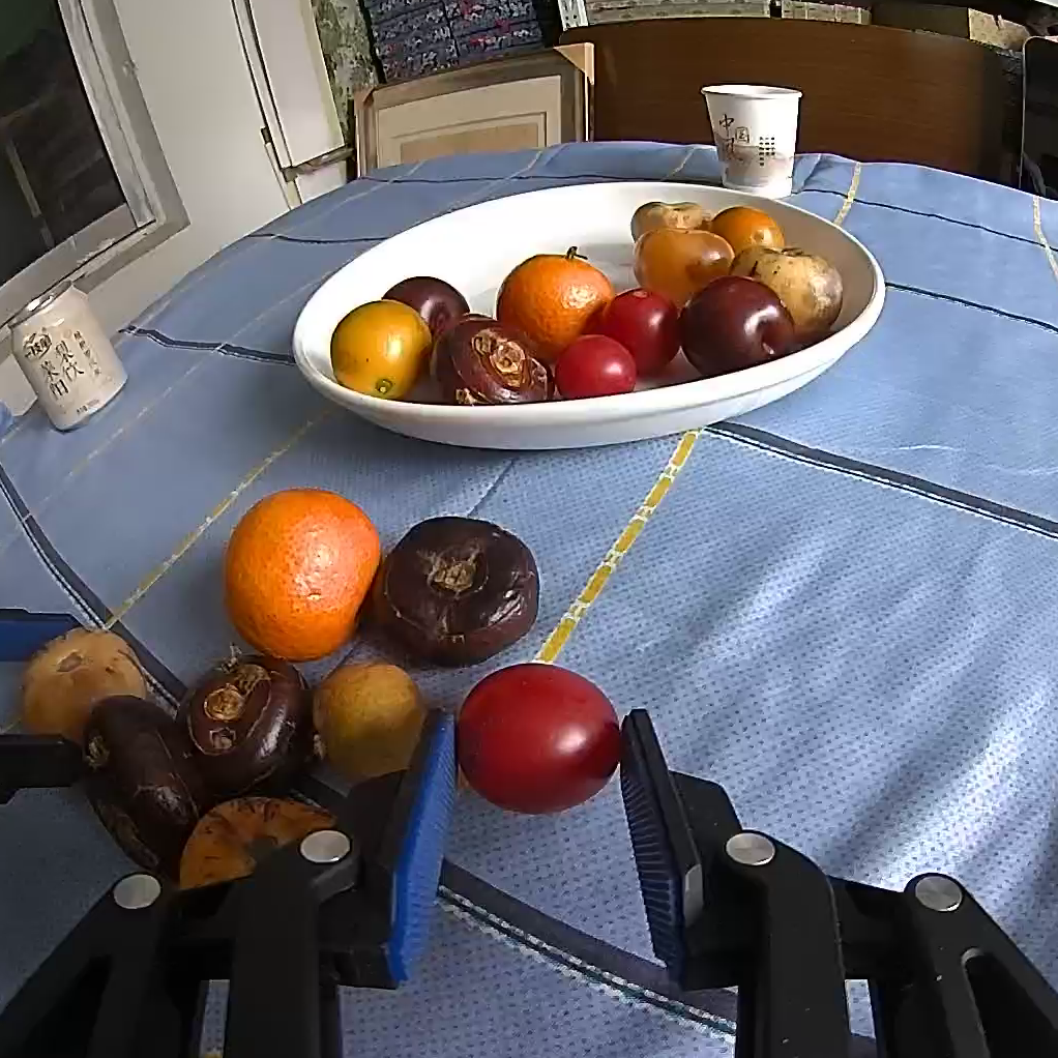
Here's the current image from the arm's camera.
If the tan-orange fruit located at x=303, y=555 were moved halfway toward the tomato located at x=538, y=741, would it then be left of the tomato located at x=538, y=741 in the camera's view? yes
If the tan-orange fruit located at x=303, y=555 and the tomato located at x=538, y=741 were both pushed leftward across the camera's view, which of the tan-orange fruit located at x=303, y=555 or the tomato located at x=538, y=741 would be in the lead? the tan-orange fruit
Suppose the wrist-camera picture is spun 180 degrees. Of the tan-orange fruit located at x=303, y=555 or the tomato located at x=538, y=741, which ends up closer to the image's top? the tomato
